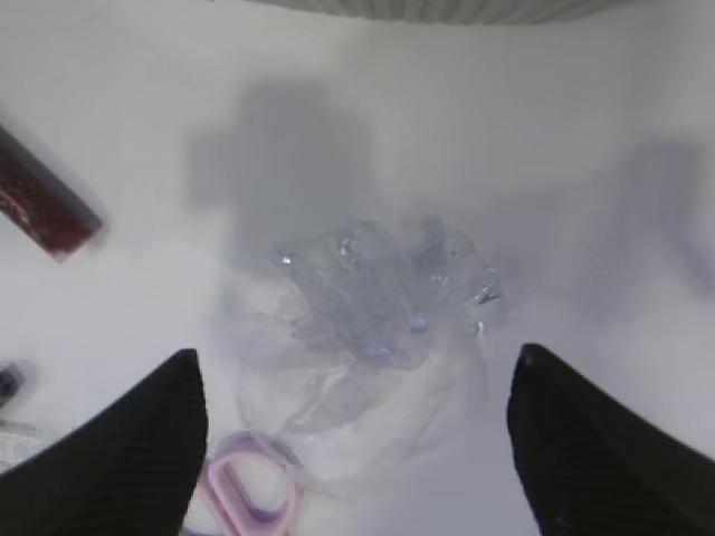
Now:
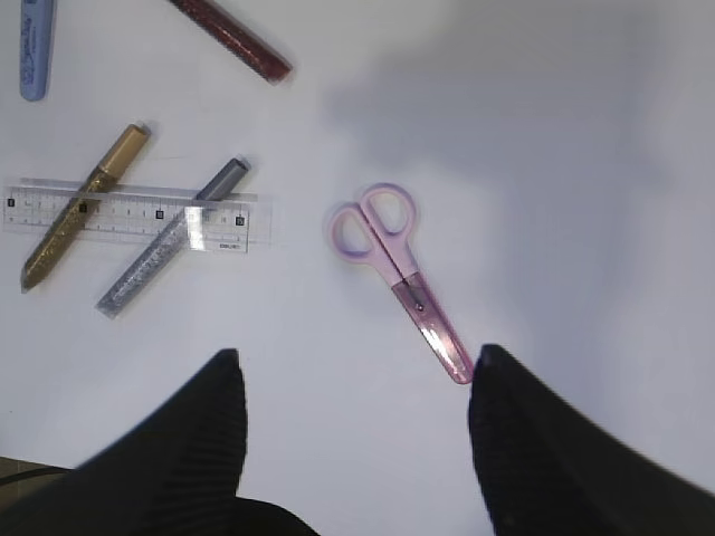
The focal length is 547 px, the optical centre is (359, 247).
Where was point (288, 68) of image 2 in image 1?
[91, 229]
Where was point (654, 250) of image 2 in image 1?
out of view
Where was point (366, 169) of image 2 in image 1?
[224, 408]
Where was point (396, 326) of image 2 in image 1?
out of view
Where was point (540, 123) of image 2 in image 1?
hidden
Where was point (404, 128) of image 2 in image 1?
[292, 352]
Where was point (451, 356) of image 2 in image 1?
out of view
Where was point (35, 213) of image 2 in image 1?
out of view
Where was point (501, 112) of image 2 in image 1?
[455, 348]
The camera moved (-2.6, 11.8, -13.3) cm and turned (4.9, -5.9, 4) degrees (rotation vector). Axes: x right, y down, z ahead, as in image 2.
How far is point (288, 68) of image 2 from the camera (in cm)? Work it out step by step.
In image 1: (91, 229)
Lens distortion: small
Without the rotation = (91, 229) rotated by (-4.9, 5.9, -4) degrees = (158, 292)
Disparity in y = 292 - 68 = 224 px
Pixels from centre = 292 - 247 = 45 px
Depth = (focal length · move down - pixels from centre · move ahead) / disparity = (547 · 11.8 - 45 · (-13.3)) / 224 = (6454.6 - (-598.5)) / 224 = 7053.1 / 224 = 31.5 cm
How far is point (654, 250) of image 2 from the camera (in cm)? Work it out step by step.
In image 1: out of view, so can't triangulate
Depth by eye ≈ 29.3 cm
